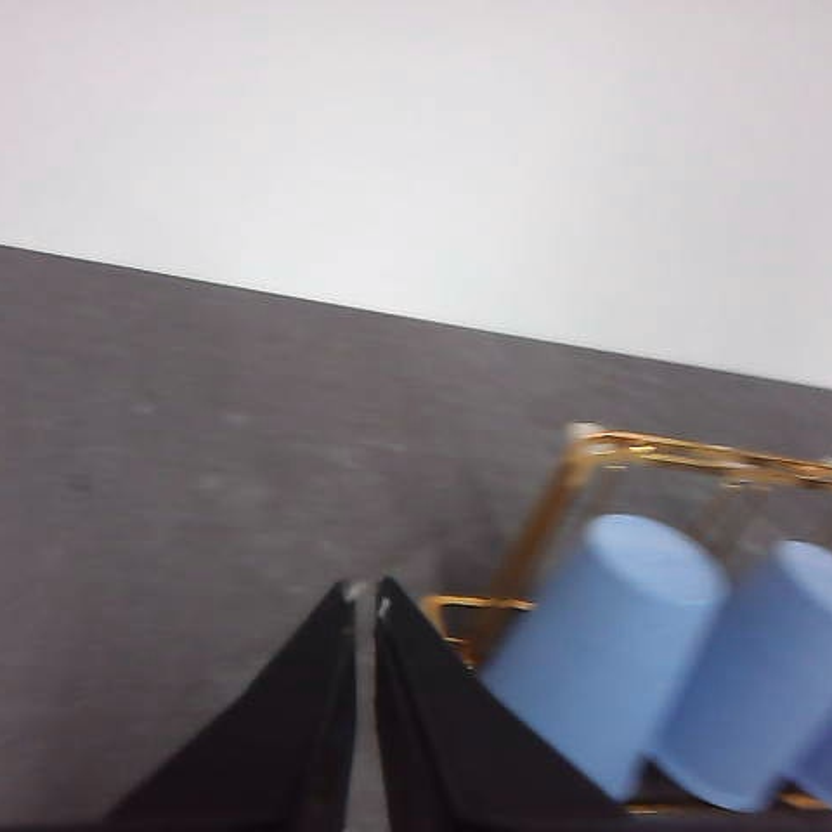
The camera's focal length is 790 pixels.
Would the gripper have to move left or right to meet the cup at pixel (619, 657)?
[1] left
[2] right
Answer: [2]
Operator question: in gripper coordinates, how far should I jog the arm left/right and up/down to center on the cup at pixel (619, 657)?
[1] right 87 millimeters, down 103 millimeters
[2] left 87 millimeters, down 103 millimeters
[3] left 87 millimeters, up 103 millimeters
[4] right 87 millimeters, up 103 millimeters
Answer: [1]
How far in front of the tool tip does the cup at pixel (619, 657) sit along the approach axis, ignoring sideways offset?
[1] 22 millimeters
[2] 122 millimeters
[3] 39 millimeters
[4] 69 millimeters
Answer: [2]
